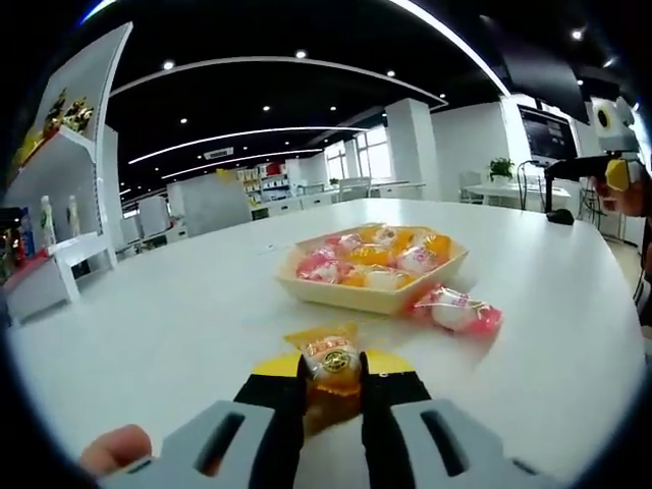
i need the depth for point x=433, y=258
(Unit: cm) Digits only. 20.0
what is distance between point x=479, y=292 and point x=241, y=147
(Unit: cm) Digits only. 655.2
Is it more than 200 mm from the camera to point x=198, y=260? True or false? true
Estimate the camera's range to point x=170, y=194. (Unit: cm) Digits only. 465.1
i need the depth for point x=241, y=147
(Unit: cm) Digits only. 532.3
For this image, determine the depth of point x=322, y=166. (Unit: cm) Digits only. 552.9
